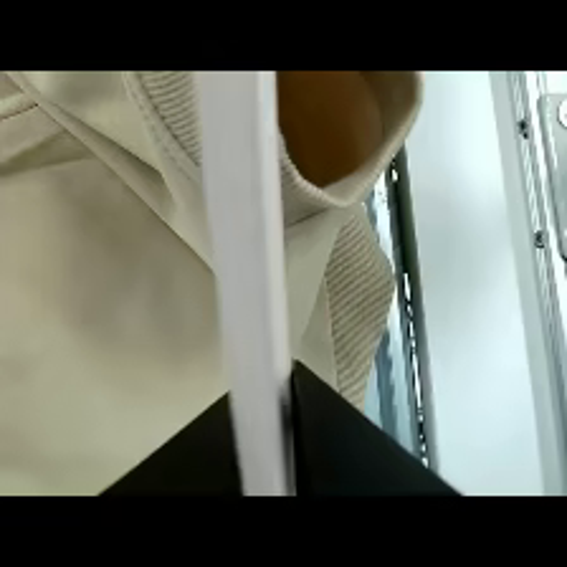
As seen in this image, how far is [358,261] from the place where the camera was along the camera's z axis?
31.0 centimetres

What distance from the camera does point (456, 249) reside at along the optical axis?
1.107 ft

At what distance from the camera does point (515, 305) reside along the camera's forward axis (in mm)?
340

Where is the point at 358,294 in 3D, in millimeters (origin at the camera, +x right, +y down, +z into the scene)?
(47, 0, 310)

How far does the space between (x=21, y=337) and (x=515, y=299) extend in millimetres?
259

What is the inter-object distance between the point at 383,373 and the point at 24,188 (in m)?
0.207

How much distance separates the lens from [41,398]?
0.273 m

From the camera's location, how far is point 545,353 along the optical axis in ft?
1.115

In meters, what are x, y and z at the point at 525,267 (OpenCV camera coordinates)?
(0.147, -0.015, 0.343)

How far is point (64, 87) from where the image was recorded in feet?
0.879

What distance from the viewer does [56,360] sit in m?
0.276

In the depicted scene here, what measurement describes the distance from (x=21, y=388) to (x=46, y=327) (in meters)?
0.029

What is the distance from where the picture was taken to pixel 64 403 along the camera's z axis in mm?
275

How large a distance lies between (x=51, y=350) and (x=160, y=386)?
52 mm

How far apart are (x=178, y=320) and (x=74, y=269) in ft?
0.176

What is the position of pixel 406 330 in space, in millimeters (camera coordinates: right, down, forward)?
(78, 20, 336)

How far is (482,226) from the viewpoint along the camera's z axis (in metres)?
0.341

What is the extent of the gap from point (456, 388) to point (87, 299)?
0.651ft
